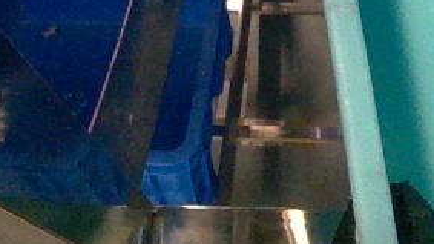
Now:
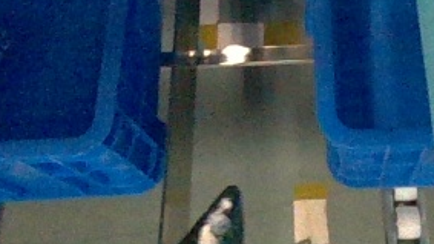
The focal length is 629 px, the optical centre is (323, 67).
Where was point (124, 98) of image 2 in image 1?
[203, 132]
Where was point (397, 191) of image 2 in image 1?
hidden
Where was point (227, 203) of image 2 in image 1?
on the gripper
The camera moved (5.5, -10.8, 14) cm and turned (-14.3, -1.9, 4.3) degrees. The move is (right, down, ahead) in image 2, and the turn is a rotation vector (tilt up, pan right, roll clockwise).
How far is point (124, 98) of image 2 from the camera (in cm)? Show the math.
Same point in image 1: (203, 132)
Lens distortion: small
Without the rotation = (203, 132) rotated by (14.3, 1.9, -4.3) degrees = (223, -18)
Parallax in y = -18 - 98 = -116 px
Pixels from centre = -18 - 67 = -85 px
Depth = (focal length * move down - pixels from centre * move ahead) / parallax = (629 * (-10.8) - (-85) * 14) / (-116) = (-6793.2 - (-1190)) / (-116) = -5603.2 / (-116) = 48.3 cm
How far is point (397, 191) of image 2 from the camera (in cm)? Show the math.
Same point in image 1: hidden, so can't triangulate
Depth by eye ~ 58.9 cm
